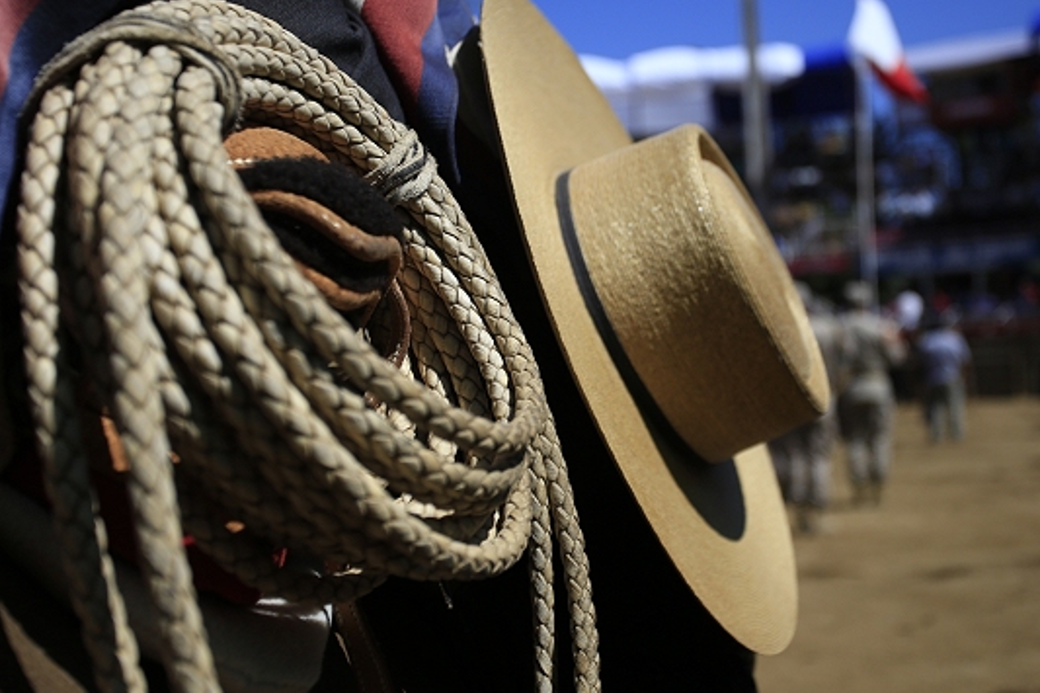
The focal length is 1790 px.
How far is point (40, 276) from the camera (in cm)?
63.5
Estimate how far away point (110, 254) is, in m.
0.62
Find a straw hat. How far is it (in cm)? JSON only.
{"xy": [662, 319], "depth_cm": 93.8}
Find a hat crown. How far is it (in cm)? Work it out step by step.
Position in the image: (695, 293)
Endpoints: (625, 149), (769, 438)
Size in pixels = √((769 − 625)² + (438 − 149)²) = 323 px
True size ≈ 17.2 cm
Depth = focal length × true size / size in pixels = 1790 × 17.2 / 323 = 95.3 cm
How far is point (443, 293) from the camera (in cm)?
76.9
